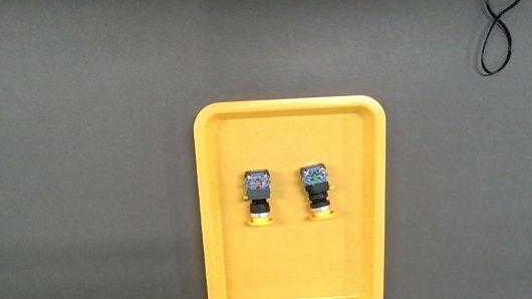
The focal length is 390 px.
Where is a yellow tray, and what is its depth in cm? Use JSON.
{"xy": [294, 270], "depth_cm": 61.0}
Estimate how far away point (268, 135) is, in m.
0.567
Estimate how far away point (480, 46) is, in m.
0.543
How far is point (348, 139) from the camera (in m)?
0.568
